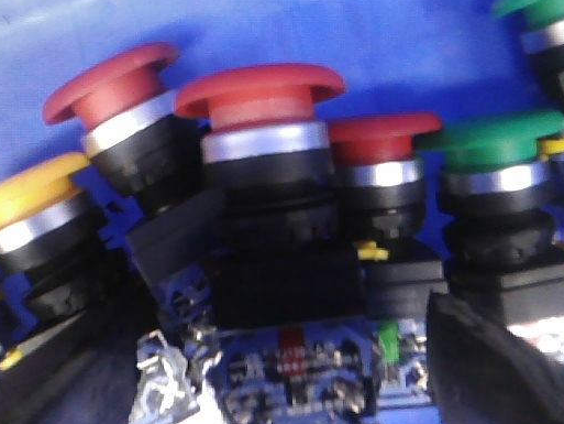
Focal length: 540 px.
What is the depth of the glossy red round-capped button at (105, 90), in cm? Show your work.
Physical span ≈ 3.7 cm
Opposite edges: (46, 122), (179, 52)
Span in pixels = √((179 − 46)² + (122 − 52)²) = 150 px
Depth = focal length × physical span ÷ span in pixels = 540 × 3.7 ÷ 150 = 13.3 cm
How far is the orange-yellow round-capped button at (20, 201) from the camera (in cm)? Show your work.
Physical span ≈ 1.0 cm
Opposite edges: (9, 178), (27, 216)
Span in pixels = √((27 − 9)² + (216 − 178)²) = 42 px
Depth = focal length × physical span ÷ span in pixels = 540 × 1.0 ÷ 42 = 12.9 cm
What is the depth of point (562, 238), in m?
0.159
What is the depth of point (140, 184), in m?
0.136
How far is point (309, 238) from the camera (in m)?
0.112
